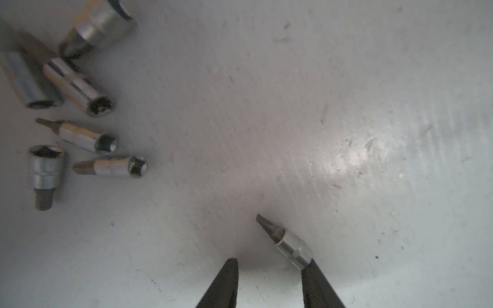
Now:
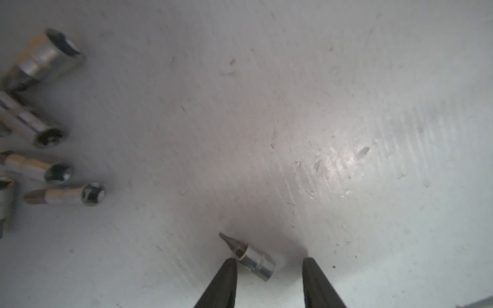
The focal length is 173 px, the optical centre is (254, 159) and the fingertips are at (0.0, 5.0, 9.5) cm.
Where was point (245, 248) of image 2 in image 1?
[283, 233]
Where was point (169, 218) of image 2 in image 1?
[208, 195]
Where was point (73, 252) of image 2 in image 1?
[114, 225]
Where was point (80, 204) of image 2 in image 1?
[126, 175]
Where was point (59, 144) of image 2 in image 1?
[107, 115]
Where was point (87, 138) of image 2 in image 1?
[133, 110]
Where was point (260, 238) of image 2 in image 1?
[299, 221]
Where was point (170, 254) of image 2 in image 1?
[206, 233]
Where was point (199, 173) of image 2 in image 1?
[241, 149]
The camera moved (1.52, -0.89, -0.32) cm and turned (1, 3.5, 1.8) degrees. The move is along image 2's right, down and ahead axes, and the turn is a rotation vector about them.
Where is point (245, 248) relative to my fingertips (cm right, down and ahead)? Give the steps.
In image 1: (283, 233)
Lens distortion: small
Without the rotation = (283, 233) rotated by (-1, -3.5, -1.8) degrees = (275, 235)
Disparity in x = 275 - 245 = 30 px
Pixels from centre = 275 - 254 = 21 px
Depth = (focal length × move right - pixels from centre × move ahead) / disparity = (173 × 1.52 - 21 × (-0.32)) / 30 = (262.96 - (-6.72)) / 30 = 269.68 / 30 = 9.0 cm
Right of the camera ≈ -0.5 cm
Down from the camera ≈ 4.3 cm
From the fingertips = (right, down, depth) - fingertips = (-0.5, 4.3, 9.0) - (0.0, 5.0, 9.5) = (-0.5, -0.7, -0.5) cm
Would the fingertips close on that exact spot? yes
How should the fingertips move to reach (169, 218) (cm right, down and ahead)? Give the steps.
In image 1: (208, 195)
Lens distortion: small
Without the rotation = (208, 195) rotated by (-1, -3.5, -1.8) degrees = (198, 200)
Disparity in x = 198 - 169 = 29 px
Pixels from centre = 198 - 254 = -56 px
Depth = (focal length × move right - pixels from centre × move ahead) / disparity = (173 × 1.52 - (-56) × (-0.32)) / 29 = (262.96 - 17.92) / 29 = 245.04 / 29 = 8.4 cm
Right of the camera ≈ -4.2 cm
Down from the camera ≈ 2.7 cm
From the fingertips = (right, down, depth) - fingertips = (-4.2, 2.7, 8.4) - (0.0, 5.0, 9.5) = (-4.2, -2.3, -1.1) cm
Would the fingertips close on that exact spot? no
